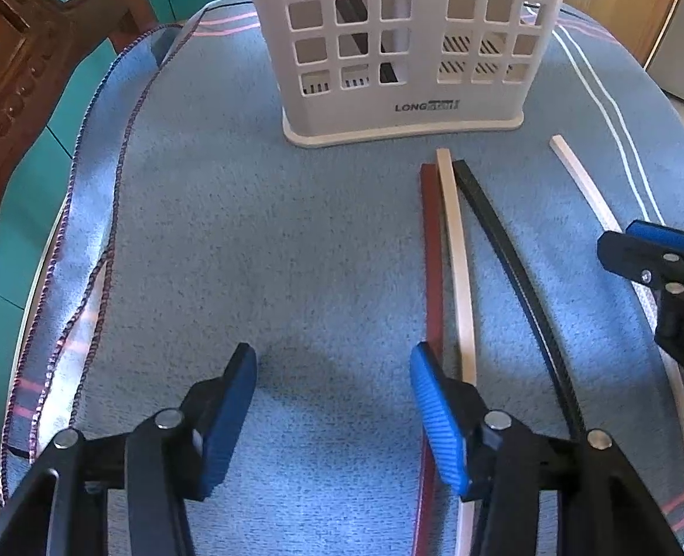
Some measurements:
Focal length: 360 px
point-to-point distance point (307, 79)–the blue striped cloth at pixel (289, 247) - 74mm
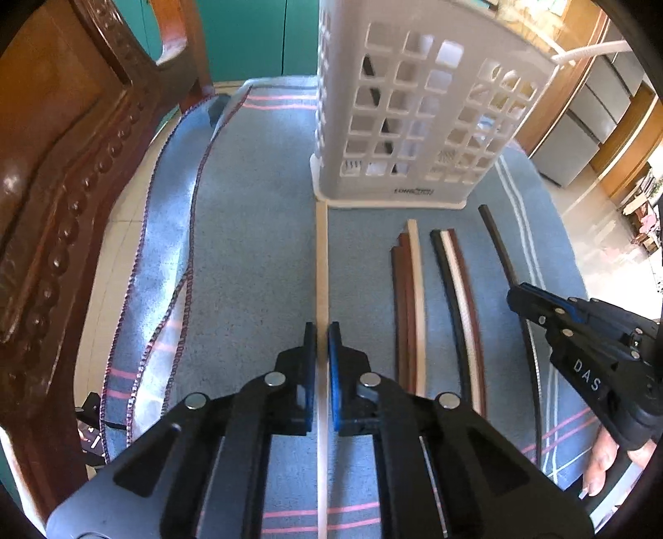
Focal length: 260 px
point-to-point distance the dark stick at pixel (497, 241)–the pale beige chopstick at pixel (322, 265) - 155mm
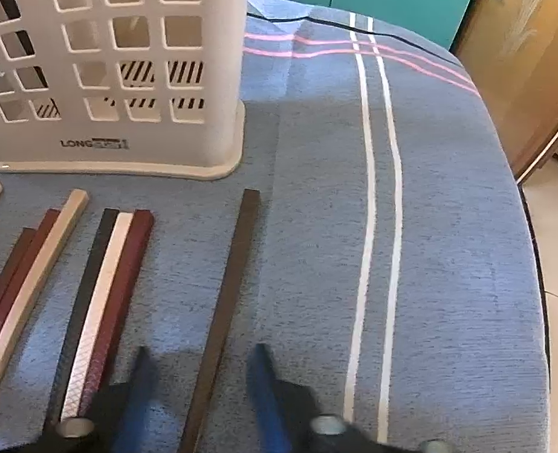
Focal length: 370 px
point-to-point distance point (188, 111)–the single dark brown chopstick at pixel (227, 306) - 77mm
